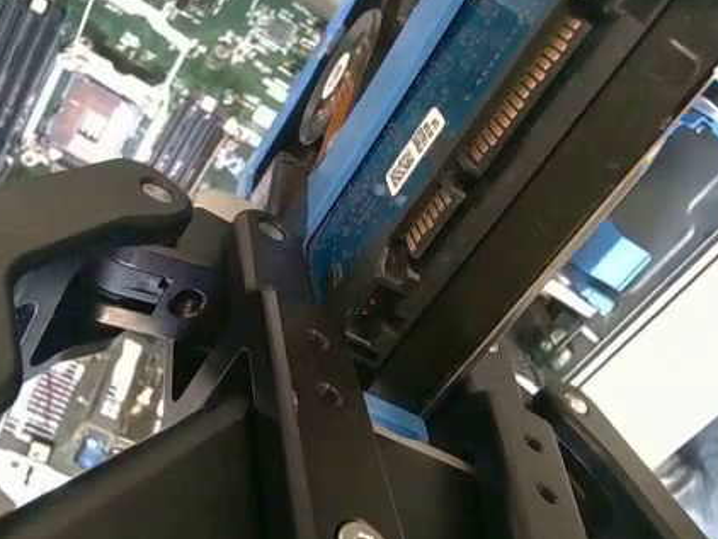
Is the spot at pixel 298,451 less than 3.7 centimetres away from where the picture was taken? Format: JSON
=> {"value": false}
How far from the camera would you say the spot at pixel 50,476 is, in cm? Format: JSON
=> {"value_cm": 40.6}
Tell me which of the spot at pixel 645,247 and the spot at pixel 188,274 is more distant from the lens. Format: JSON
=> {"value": "spot at pixel 645,247"}
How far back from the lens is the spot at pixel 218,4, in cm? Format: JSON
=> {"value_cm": 41.6}
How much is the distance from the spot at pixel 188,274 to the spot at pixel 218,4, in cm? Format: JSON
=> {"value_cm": 35.8}
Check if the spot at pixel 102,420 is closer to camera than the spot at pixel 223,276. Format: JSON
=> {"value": false}
